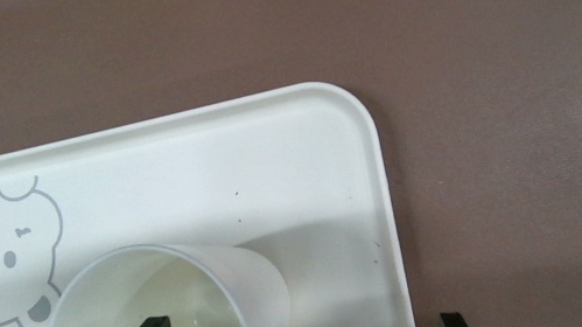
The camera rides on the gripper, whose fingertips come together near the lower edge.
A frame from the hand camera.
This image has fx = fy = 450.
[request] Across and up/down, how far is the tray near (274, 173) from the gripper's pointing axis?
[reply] 2.0 centimeters left, then 4.4 centimeters up
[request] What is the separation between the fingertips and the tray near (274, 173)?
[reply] 8.8 centimeters
